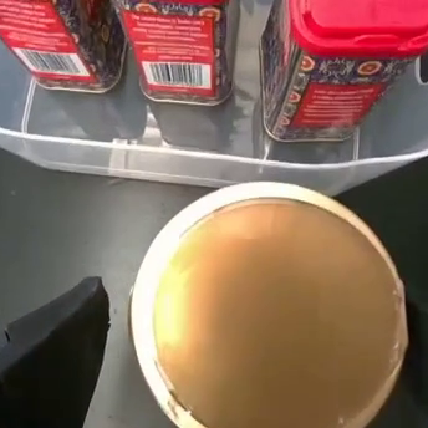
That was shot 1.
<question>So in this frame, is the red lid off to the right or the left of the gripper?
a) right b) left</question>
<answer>a</answer>
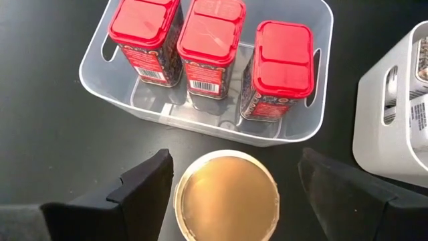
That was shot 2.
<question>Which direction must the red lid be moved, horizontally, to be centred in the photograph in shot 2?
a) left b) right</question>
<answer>a</answer>
